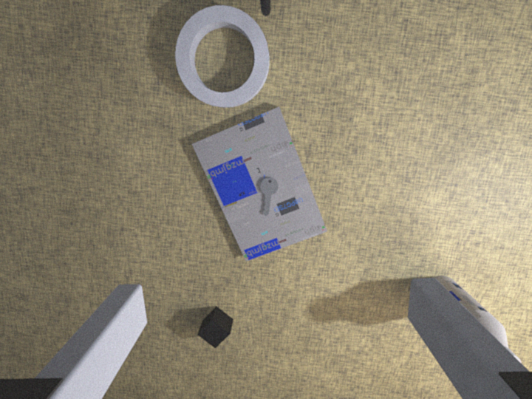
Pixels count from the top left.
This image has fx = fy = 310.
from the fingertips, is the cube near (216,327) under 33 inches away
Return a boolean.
True
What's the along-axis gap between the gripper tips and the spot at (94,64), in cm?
31 centimeters ahead.
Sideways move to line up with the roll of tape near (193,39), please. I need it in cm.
Best guess: 9 centimeters left.
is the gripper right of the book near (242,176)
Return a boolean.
True
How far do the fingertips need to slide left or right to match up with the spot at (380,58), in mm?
Estimate: 131 millimeters right.
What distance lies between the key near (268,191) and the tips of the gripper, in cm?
About 29 centimeters from the key near (268,191).
